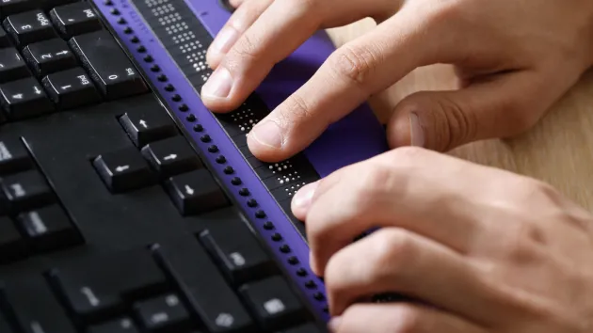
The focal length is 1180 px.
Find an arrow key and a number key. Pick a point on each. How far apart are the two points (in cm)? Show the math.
Arrow key: pixel (123, 170), depth: about 33.5 cm
Number key: pixel (49, 56), depth: about 36.1 cm
Difference in the image plane: about 4.4 cm
Depth difference = 36.1 - 33.5 = 2.6 cm
Distance = sqrt(difference in the image plane^2 + depth difference^2) = sqrt(4.4^2 + 2.6^2) = 5.1 cm
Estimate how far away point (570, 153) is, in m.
0.41
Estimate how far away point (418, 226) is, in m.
0.32
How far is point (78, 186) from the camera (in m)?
0.33
